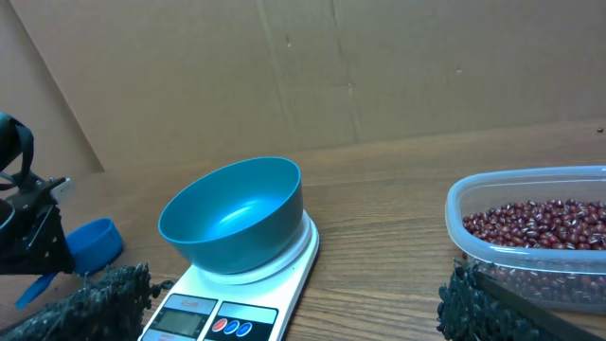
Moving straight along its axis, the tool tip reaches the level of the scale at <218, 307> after 15.5cm.
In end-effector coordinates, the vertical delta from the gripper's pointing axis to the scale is 19.0cm down.
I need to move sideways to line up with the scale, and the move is 8.6cm left.
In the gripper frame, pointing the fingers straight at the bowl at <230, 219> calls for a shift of 9.7cm left and 16.4cm down.
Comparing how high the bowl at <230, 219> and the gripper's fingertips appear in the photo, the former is higher.
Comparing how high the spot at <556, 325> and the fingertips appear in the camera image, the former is lower.
